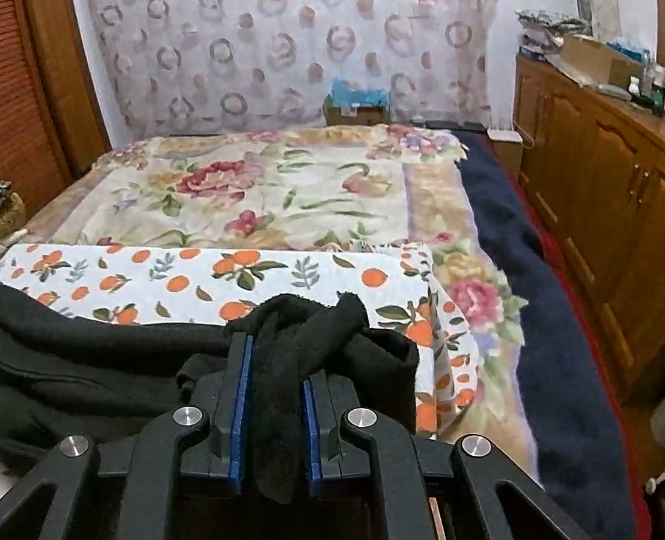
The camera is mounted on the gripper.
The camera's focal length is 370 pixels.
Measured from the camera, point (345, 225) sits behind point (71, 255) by 0.5 metres.
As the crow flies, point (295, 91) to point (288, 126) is 0.2 metres.
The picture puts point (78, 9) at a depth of 1.4 metres.
